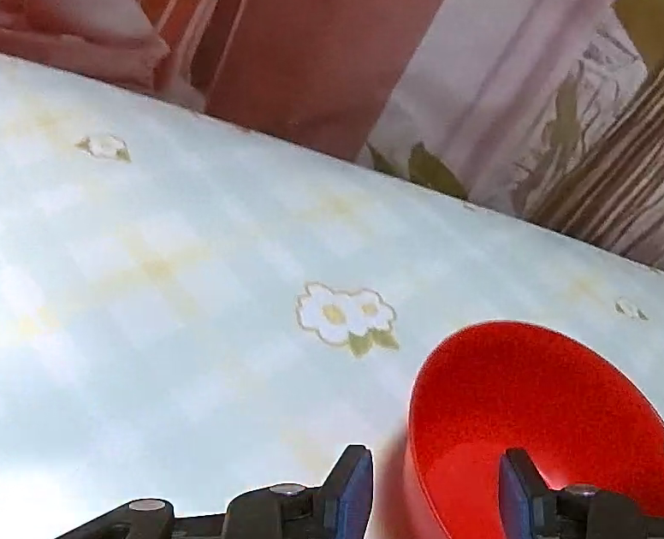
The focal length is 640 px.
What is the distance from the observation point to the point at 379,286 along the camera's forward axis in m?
0.27

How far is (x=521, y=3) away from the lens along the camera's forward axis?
0.33m

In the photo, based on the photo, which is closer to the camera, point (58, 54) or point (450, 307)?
point (450, 307)

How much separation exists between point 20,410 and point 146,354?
0.154ft

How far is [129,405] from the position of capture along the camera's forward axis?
186 millimetres

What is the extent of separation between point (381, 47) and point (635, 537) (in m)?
0.33

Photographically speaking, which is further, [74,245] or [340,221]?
[340,221]

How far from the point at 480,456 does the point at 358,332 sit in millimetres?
68

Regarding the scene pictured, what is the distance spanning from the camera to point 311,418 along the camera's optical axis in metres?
0.21

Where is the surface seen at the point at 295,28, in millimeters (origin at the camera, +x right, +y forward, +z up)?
(-24, 355, 139)

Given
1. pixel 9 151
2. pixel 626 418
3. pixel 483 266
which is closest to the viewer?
pixel 626 418

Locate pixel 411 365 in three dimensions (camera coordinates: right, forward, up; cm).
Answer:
(3.0, 24.2, -3.7)

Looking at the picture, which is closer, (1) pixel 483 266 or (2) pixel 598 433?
(2) pixel 598 433

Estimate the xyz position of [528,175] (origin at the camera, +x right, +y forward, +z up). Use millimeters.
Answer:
(129, 411, 64)

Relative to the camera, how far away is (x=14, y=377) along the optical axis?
17.6 centimetres

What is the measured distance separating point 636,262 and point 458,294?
226 millimetres

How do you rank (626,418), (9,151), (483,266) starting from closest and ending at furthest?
(626,418) < (9,151) < (483,266)

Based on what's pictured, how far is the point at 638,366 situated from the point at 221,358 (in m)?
0.21

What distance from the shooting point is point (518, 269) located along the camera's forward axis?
0.32m

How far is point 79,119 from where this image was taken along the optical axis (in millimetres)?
275

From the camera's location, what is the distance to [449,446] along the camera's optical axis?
20.3 cm

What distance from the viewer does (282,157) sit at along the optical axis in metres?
0.31

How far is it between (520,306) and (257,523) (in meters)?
0.23
